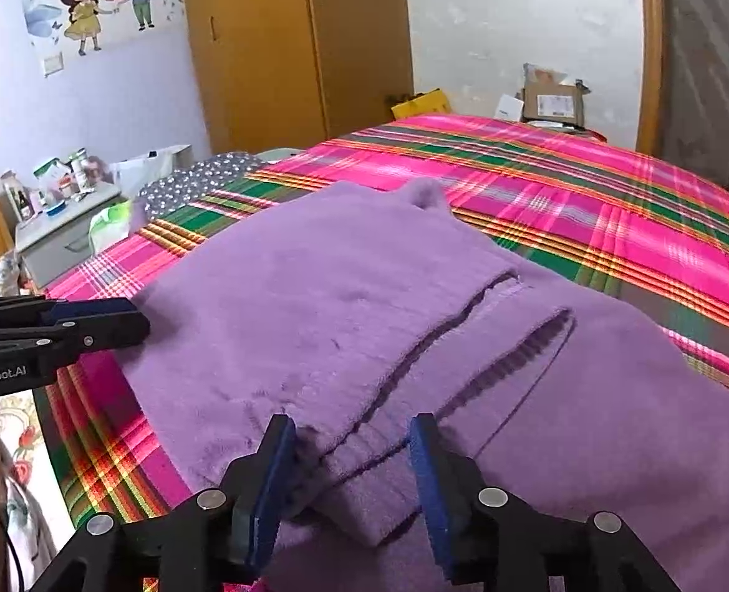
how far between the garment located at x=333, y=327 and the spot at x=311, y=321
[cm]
Approximately 1.2 cm
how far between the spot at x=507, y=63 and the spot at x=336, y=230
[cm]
Approximately 139.5 cm
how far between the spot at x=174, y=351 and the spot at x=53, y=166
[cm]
Approximately 153.5 cm
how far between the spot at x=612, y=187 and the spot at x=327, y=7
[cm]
Approximately 113.5 cm
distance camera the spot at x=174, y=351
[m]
Approximately 0.171 m
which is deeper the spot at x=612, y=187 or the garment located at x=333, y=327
The spot at x=612, y=187
